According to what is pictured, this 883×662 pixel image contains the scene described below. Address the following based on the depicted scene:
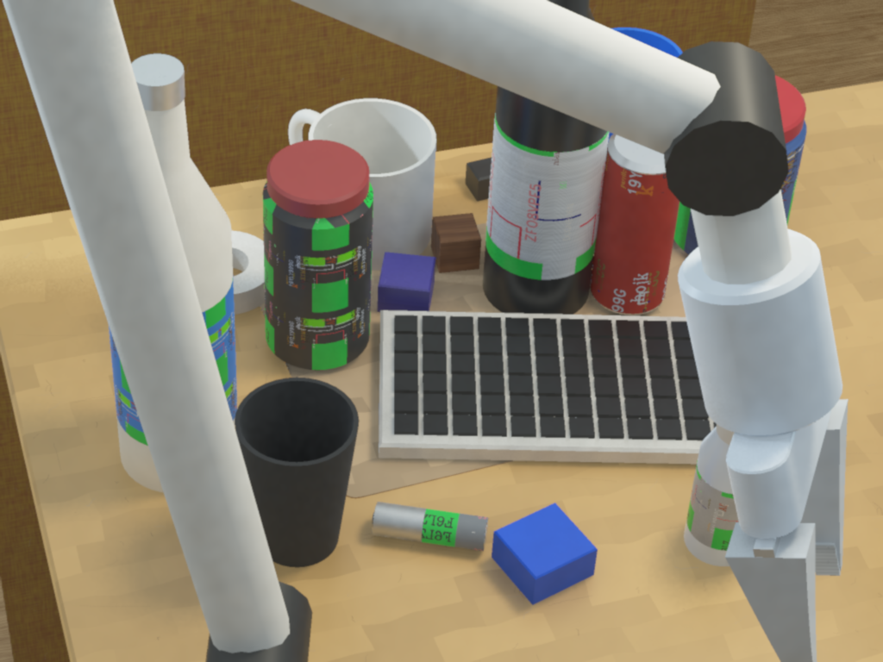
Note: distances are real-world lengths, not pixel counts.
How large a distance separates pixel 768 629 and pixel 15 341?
610 millimetres

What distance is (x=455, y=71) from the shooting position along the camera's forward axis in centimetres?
188.8

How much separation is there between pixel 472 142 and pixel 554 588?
76.8 centimetres

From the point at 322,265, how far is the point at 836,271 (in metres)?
0.40

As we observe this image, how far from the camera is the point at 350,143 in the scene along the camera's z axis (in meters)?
1.50

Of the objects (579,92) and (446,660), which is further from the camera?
(446,660)

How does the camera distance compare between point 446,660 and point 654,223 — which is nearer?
point 446,660

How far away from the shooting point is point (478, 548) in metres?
1.28

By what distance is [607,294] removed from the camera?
1.44 metres

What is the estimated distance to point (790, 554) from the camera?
98.0 cm

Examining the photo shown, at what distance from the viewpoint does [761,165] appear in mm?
909

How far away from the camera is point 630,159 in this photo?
53.80 inches

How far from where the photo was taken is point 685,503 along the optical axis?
4.353ft

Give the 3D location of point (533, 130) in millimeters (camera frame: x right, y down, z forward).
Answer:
(59, -129, 1334)

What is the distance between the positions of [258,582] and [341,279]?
334mm

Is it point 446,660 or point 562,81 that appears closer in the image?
point 562,81

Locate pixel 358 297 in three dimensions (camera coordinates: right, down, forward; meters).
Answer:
(-0.055, -0.022, 1.365)

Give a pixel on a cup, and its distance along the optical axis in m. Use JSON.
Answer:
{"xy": [298, 489], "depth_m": 1.213}
